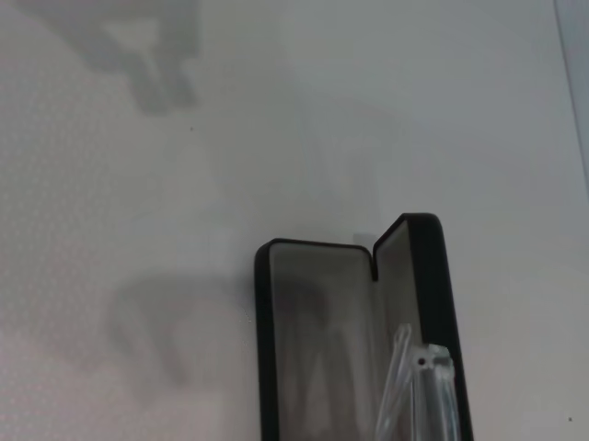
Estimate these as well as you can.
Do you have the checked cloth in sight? Nope.
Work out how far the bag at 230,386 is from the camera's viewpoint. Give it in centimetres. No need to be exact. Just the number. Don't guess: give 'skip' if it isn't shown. skip
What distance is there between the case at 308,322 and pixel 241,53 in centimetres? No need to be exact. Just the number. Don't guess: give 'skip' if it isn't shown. 16
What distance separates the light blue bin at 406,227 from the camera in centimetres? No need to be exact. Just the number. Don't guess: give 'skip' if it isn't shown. skip
